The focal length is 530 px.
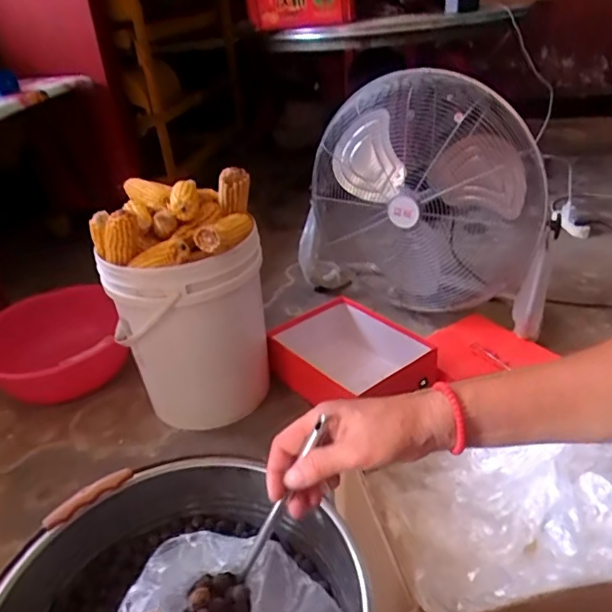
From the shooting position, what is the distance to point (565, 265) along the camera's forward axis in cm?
146.7

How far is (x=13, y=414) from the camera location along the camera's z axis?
44.16 inches

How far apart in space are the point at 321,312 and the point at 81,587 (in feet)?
2.50

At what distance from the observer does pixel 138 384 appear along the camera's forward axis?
1.14 m

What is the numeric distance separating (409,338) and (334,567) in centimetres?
67.9

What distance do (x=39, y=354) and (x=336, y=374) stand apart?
0.70 m

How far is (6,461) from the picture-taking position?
101.7 cm

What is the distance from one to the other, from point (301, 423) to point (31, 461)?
0.84 m

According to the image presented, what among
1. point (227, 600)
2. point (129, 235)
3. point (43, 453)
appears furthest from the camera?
point (43, 453)

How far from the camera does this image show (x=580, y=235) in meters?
1.58

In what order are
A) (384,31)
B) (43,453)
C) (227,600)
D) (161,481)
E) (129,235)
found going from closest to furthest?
(227,600) → (161,481) → (129,235) → (43,453) → (384,31)

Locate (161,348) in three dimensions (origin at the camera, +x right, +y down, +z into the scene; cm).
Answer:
(-25.5, 7.5, 92.6)

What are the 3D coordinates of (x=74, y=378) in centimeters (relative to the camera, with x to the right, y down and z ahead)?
(-49.3, 15.4, 111.8)

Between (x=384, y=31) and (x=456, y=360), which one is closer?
(x=456, y=360)

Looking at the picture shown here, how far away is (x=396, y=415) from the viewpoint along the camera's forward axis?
0.37 m

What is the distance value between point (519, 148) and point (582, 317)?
44.7cm

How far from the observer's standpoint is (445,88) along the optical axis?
1.15m

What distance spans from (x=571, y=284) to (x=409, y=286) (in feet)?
1.58

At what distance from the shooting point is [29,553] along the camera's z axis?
1.585 feet

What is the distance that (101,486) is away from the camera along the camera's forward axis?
53.2cm

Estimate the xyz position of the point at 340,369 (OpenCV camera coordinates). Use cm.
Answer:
(7.4, 13.5, 112.6)

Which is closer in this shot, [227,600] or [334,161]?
[227,600]

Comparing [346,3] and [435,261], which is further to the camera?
[346,3]
